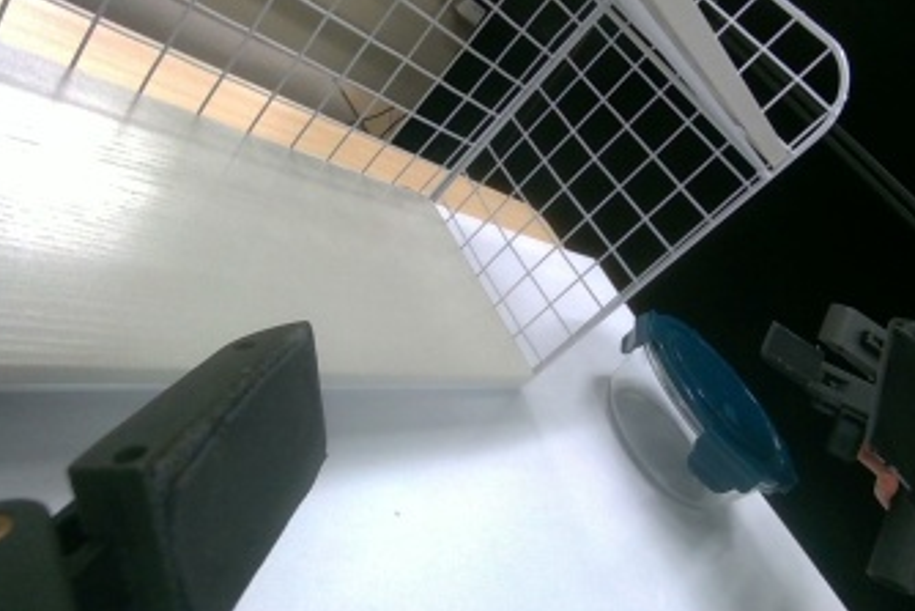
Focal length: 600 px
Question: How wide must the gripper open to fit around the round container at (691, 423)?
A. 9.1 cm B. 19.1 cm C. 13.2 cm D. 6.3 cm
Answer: C. 13.2 cm

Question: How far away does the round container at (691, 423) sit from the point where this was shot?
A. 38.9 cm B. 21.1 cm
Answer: A. 38.9 cm

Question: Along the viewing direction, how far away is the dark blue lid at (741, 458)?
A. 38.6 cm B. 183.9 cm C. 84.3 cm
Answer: A. 38.6 cm

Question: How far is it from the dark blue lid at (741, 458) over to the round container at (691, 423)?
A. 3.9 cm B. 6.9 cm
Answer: A. 3.9 cm

